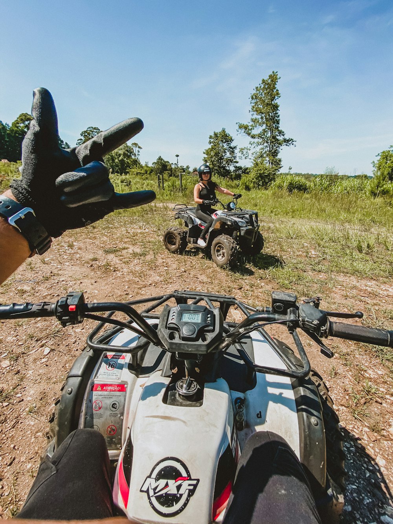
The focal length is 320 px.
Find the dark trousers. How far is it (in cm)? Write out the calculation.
Location: (248, 502)
Edges: (34, 481), (309, 488)
Apparent size = √((309 − 34)² + (488 − 481)²) = 275 px
Physical size ≈ 56.1 cm
Distance from the camera = focal length × physical size ÷ apparent size = 320 × 56.1 ÷ 275 = 65.3 cm
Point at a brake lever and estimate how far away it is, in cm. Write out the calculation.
Location: (345, 315)
Edges: (325, 312), (362, 315)
Apparent size = √((362 − 325)² + (315 − 312)²) = 37 px
Physical size ≈ 9.5 cm
Distance from the camera = focal length × physical size ÷ apparent size = 320 × 9.5 ÷ 37 = 82.2 cm
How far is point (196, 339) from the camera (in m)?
0.739
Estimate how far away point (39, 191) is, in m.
0.784
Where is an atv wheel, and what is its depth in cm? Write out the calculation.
Location: (331, 433)
Edges: (316, 371), (343, 492)
Apparent size = √((343 − 316)² + (492 − 371)²) = 124 px
Physical size ≈ 34.2 cm
Distance from the camera = focal length × physical size ÷ apparent size = 320 × 34.2 ÷ 124 = 88.3 cm
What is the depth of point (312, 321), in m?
0.702
